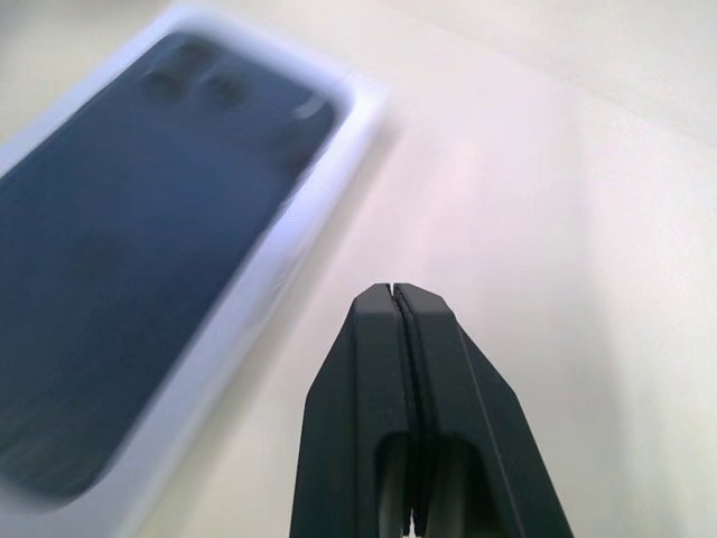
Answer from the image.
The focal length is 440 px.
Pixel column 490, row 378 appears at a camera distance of 0.067 meters.
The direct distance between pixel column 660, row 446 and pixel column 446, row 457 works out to 0.127 meters.
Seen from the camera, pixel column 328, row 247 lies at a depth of 0.153 meters.
